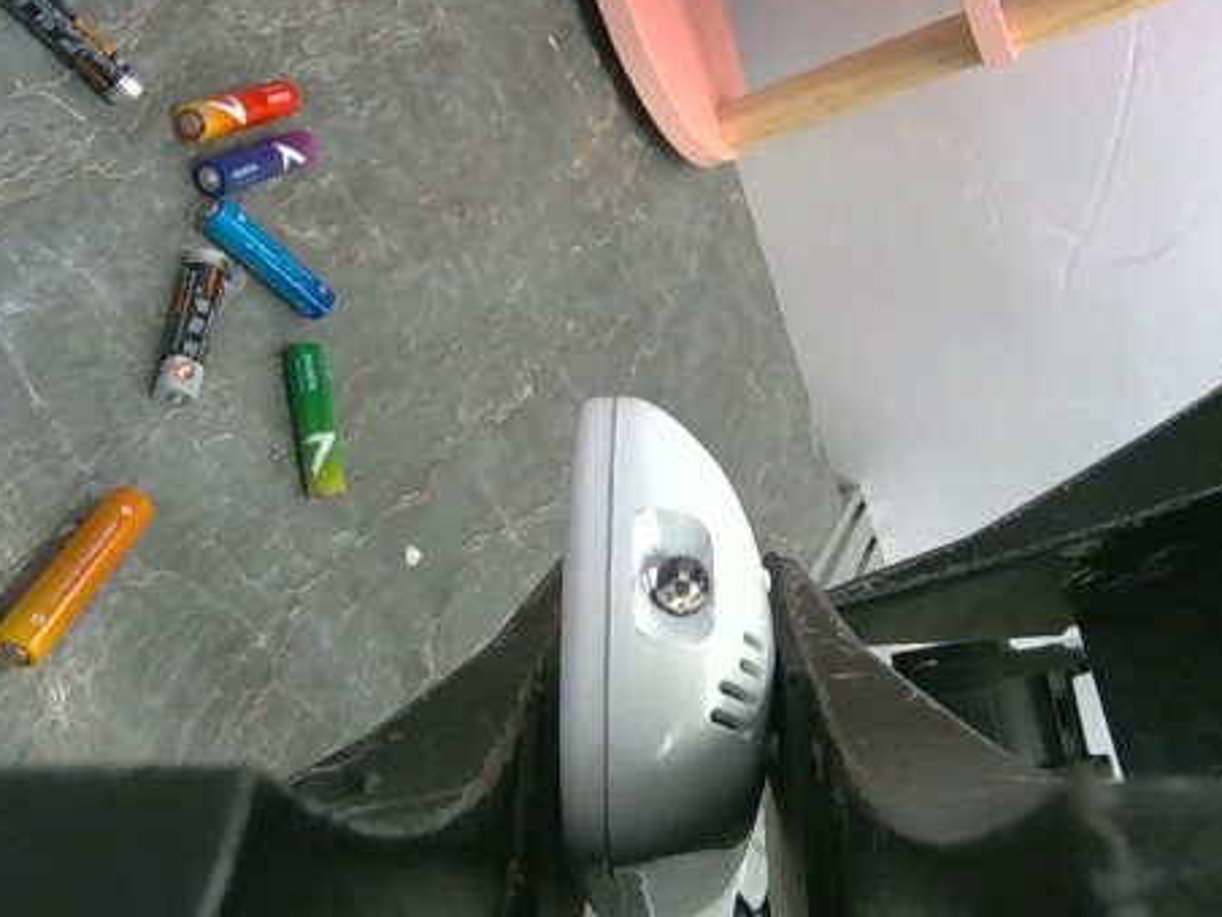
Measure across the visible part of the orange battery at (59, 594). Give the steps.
Real size ~ 4.3 cm
Opposite edges: (5, 661), (142, 494)
Size in the image = sqrt((142 - 5)**2 + (661 - 494)**2) = 216 px
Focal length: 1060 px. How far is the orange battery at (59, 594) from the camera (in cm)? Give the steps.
Distance from the camera = focal length * real size / size in the image = 1060 * 4.3 / 216 = 21.1 cm
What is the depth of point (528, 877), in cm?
8.1
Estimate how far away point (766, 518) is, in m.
0.622
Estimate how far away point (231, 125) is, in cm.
28.5
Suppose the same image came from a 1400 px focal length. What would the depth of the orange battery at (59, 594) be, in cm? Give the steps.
Distance from the camera = focal length * real size / size in the image = 1400 * 4.3 / 216 = 27.9 cm
